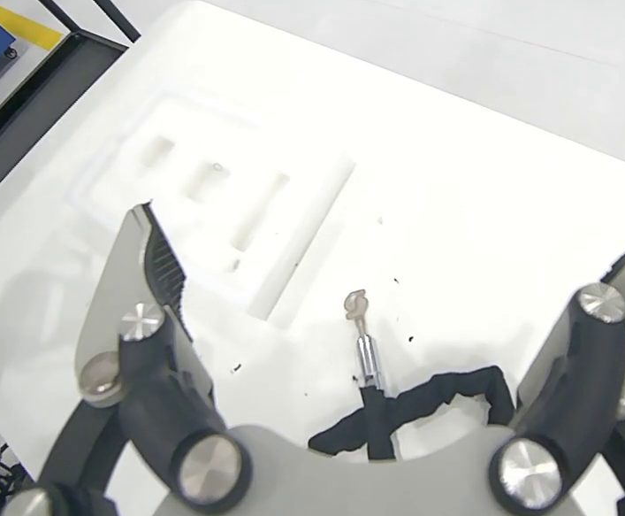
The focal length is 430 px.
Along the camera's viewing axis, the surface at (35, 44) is 146.0 cm out.
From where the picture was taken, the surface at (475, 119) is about 45.1 cm away.
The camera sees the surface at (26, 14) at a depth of 154.8 cm.
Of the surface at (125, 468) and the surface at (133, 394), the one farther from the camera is the surface at (125, 468).
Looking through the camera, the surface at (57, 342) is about 54.0 cm away.
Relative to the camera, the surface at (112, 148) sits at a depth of 55.8 cm.
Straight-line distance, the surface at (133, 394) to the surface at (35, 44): 180.4 cm.
